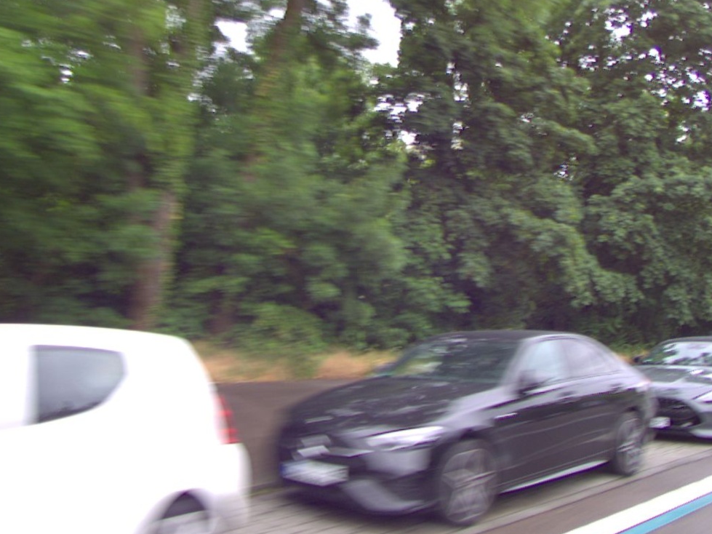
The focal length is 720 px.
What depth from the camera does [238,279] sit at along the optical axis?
1274cm

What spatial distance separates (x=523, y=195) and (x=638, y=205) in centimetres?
445

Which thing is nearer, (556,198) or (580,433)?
(580,433)

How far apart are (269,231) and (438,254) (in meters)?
5.23

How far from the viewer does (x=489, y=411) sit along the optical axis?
18.8 ft

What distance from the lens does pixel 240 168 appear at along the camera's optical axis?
46.0 ft

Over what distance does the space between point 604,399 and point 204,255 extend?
28.0 feet

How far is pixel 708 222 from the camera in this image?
22607mm

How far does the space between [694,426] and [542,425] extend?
471 cm

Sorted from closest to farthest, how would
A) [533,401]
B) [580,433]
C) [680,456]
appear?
1. [533,401]
2. [580,433]
3. [680,456]

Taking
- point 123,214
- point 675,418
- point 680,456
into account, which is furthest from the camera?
point 123,214

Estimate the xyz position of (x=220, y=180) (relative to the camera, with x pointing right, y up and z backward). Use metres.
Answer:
(-2.59, 1.57, -13.60)

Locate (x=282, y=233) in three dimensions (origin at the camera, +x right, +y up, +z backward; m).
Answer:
(-1.44, 0.62, -13.92)

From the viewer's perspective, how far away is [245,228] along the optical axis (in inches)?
534

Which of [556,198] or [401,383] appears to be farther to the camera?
[556,198]

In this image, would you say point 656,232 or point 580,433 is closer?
point 580,433

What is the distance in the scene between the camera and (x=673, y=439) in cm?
980

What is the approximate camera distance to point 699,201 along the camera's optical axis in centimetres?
2229

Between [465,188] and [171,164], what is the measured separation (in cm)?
1222

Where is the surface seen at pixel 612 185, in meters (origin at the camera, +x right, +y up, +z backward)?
(8.02, 2.45, -24.03)

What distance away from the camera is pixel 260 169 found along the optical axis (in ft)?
42.7

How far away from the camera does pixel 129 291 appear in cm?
1248

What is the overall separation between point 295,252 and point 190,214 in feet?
8.37
